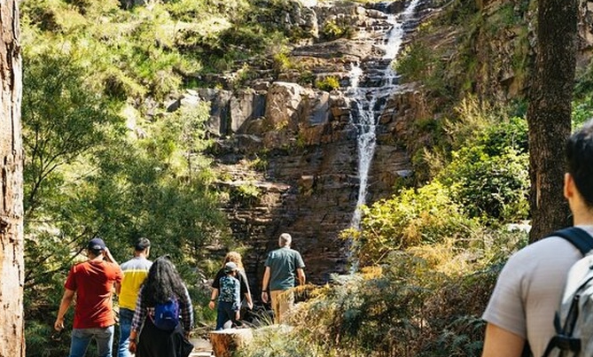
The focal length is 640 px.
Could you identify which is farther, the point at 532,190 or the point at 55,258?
the point at 55,258

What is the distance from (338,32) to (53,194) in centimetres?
1891

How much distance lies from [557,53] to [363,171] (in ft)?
52.0

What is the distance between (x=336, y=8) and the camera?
29.9 m

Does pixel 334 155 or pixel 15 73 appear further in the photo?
pixel 334 155

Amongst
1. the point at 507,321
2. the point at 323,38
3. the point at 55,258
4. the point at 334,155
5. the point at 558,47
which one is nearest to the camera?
the point at 507,321

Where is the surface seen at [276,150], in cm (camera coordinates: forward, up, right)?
(2313, 102, -70)

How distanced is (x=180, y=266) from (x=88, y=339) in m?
7.28

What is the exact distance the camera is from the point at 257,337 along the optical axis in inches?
297

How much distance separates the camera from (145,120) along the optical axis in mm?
22899

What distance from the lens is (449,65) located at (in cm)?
1995

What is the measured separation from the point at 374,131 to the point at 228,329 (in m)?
13.8

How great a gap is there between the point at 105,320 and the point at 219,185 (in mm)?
14831

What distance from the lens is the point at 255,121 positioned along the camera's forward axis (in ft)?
79.2

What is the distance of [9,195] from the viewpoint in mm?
6968

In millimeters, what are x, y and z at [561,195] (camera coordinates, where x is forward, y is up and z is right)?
(4888, -129, 2023)

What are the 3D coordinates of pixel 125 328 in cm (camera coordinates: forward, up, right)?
(757, -176, -201)

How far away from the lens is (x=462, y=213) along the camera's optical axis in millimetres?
11436

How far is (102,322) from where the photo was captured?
269 inches

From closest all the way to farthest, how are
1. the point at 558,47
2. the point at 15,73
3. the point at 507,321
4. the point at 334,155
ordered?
the point at 507,321, the point at 558,47, the point at 15,73, the point at 334,155

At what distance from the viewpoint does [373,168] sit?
20.7 m

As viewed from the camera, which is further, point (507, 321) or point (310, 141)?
point (310, 141)

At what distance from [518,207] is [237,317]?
542cm
